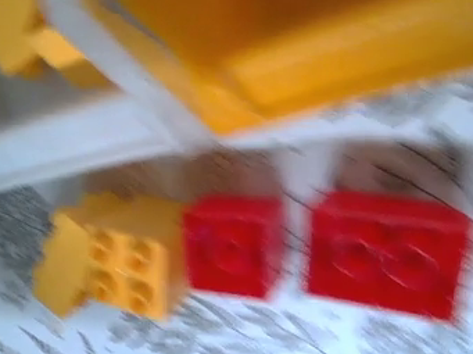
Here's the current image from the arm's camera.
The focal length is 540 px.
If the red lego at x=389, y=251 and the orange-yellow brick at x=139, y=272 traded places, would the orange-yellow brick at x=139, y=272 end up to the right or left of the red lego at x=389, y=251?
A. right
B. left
A. right
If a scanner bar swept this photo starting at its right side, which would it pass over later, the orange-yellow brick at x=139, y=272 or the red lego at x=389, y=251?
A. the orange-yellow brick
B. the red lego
A. the orange-yellow brick
